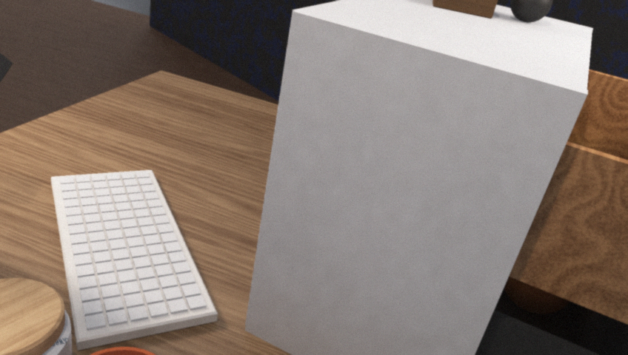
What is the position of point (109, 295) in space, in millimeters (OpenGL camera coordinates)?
(-201, -116, -529)

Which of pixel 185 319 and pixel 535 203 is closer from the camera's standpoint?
pixel 535 203

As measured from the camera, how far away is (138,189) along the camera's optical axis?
706mm

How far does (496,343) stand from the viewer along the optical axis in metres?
0.441

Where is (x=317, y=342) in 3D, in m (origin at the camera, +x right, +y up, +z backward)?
(0.003, -0.154, -0.504)

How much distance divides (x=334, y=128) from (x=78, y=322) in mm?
301

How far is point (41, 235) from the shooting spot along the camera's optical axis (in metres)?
0.617

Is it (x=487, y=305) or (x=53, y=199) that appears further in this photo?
(x=53, y=199)

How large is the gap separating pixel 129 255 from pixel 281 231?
213 mm

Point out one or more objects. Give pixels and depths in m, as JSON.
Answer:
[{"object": "keyboard", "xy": [125, 259], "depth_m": 0.584}]

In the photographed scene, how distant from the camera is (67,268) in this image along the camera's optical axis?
1.826ft

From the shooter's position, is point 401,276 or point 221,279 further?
point 221,279

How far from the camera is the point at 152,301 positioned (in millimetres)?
532

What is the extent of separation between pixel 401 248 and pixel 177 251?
290 mm

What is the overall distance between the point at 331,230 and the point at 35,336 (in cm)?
23.0

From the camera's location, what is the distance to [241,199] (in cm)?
76.1

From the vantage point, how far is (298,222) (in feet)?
1.518

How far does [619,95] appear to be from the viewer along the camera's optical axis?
58.4cm
